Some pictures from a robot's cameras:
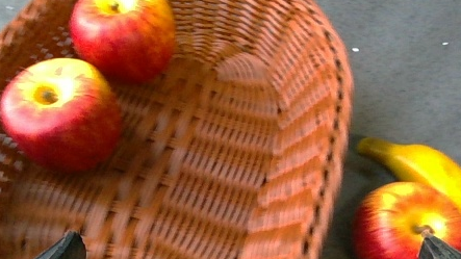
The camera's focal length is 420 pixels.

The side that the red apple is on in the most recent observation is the left.
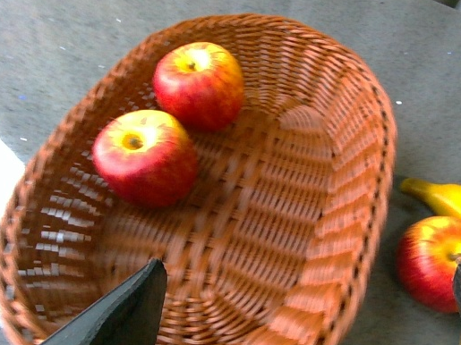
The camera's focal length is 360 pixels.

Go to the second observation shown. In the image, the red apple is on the left.
